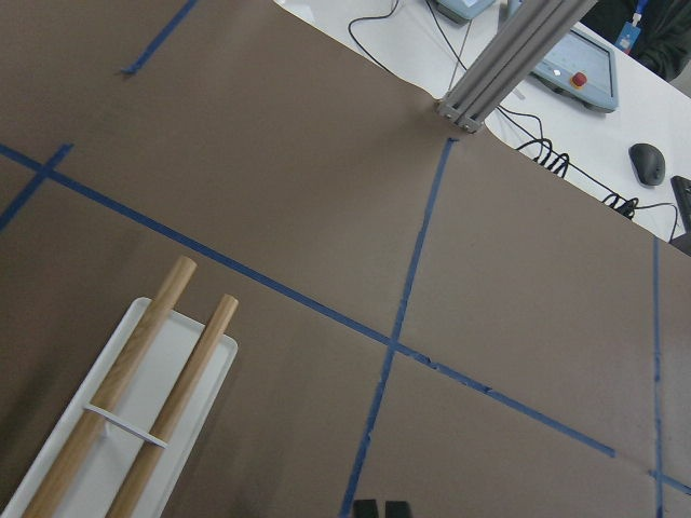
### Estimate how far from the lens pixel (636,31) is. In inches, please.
about 55.0 inches

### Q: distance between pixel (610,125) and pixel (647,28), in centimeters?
about 65.6 centimeters

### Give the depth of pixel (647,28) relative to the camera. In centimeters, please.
about 149.5 centimeters

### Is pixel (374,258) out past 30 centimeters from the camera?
yes

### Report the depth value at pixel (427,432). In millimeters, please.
about 530 millimeters

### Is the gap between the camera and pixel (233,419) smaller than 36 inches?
yes

